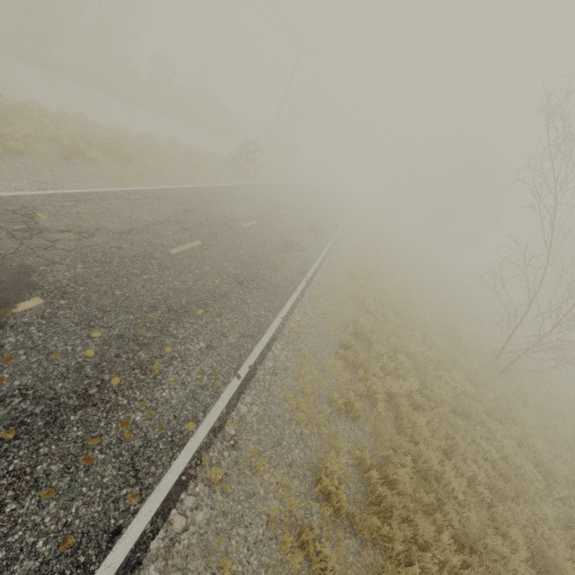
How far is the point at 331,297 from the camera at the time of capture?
11875 millimetres

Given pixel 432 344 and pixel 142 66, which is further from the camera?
pixel 142 66

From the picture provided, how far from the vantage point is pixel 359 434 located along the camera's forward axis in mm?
6527

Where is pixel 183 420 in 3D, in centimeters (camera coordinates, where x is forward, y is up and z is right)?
(465, -216, -168)

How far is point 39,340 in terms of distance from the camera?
4.47 meters

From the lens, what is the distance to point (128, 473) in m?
3.75

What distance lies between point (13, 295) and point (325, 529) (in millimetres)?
6423

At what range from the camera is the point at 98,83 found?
2412 centimetres

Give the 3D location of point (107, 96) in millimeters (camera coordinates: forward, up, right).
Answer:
(23188, 15398, -14528)

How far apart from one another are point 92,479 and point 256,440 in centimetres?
250

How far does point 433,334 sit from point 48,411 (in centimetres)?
1395

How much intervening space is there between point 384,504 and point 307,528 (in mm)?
1502

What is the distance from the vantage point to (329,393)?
711 cm

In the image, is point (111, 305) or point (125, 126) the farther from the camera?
point (125, 126)

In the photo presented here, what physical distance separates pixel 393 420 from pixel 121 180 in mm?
12536

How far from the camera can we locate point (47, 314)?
4867 mm

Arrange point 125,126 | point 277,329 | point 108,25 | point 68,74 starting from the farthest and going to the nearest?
point 108,25, point 68,74, point 125,126, point 277,329

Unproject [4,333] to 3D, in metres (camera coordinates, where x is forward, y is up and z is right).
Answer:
(4.29, -0.69, -4.23)

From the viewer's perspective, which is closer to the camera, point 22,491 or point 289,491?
point 22,491

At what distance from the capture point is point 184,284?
24.2 ft

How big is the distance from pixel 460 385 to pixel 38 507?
37.2 feet

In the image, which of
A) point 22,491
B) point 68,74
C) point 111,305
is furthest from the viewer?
point 68,74
